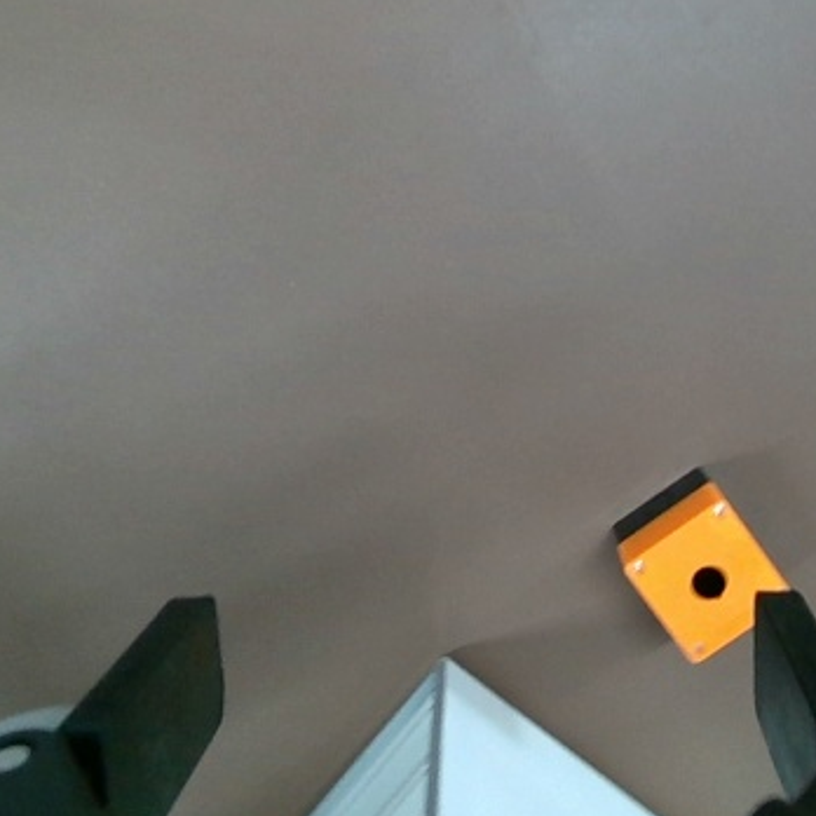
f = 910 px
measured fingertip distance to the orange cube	411 mm.
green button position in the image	Not in frame.
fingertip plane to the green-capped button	Green-capped button not found.
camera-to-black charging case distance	Can't see any black charging case.
